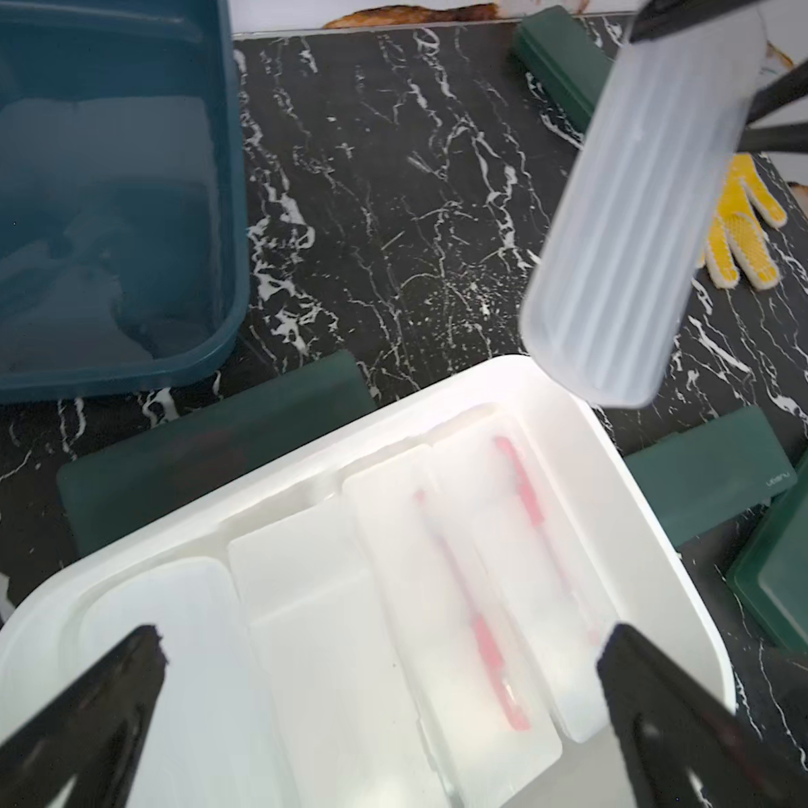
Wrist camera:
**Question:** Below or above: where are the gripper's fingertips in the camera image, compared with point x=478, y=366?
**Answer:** below

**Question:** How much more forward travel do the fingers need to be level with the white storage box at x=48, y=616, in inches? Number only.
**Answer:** 3.2

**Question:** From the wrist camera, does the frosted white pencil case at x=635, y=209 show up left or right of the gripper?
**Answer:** right

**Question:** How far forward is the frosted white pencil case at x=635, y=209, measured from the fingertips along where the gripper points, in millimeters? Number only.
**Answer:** 139

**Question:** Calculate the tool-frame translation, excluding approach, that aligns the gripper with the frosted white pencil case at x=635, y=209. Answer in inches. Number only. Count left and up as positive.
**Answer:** (-4.1, 2.6)

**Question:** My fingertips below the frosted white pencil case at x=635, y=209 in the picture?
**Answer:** yes

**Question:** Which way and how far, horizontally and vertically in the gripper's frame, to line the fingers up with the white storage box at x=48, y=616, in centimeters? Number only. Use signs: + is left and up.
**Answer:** (15.6, -9.2)

